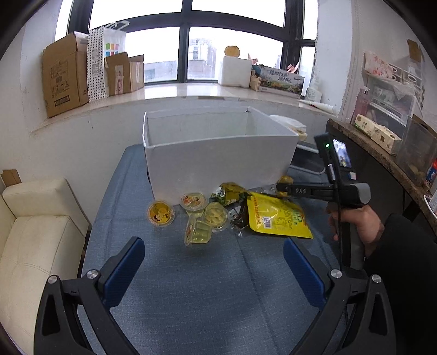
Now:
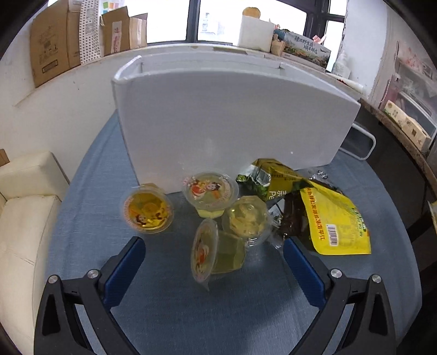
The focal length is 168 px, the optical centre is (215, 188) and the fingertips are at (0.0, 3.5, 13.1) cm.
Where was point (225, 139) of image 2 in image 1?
[200, 174]
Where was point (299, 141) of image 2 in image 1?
[252, 169]
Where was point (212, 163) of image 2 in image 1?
[194, 186]
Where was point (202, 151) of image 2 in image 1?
[188, 181]
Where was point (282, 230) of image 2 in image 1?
[235, 221]
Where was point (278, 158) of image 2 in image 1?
[237, 181]
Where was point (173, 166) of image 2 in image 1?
[173, 191]
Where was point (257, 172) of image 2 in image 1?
[220, 190]
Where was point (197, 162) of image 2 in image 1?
[187, 187]
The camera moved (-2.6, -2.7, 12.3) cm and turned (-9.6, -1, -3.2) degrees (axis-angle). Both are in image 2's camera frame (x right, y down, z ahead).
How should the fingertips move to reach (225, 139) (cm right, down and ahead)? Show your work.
Same point in image 1: (200, 174)
Lens distortion: small
With the camera's turn undone = (200, 174) rotated by (9.6, 1, 3.2) degrees = (204, 144)
Shift in x = 204 - 225 = -21 px
Pixels from centre = 204 - 215 = -11 px
Depth = (focal length × move right - pixels from centre × move ahead) / shift = (168 × (-2.6) - (-11) × 12.3) / (-21) = (-436.8 - (-135.3)) / (-21) = -301.5 / (-21) = 14.4 cm
Right of the camera = (x - centre x) × depth / focal length = (225 - 215) × 14.4 / 168 = 0.9 cm
Down from the camera = (y - centre y) × depth / focal length = (139 - 188) × 14.4 / 168 = -4.2 cm
Offset = (right, down, depth) - fingertips = (0.9, -4.2, 14.4) - (0.0, 3.5, 13.1) = (0.9, -7.7, 1.3) cm
Would the fingertips close on that exact spot? no
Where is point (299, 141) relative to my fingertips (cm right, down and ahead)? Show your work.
Same point in image 1: (252, 169)
Lens distortion: too large to triangulate
Depth ≈ 16.7 cm
Right of the camera ≈ 9.4 cm
Down from the camera ≈ -5.3 cm
Offset = (right, down, depth) - fingertips = (9.4, -5.3, 16.7) - (0.0, 3.5, 13.1) = (9.4, -8.8, 3.6) cm
Would the fingertips close on that exact spot? no
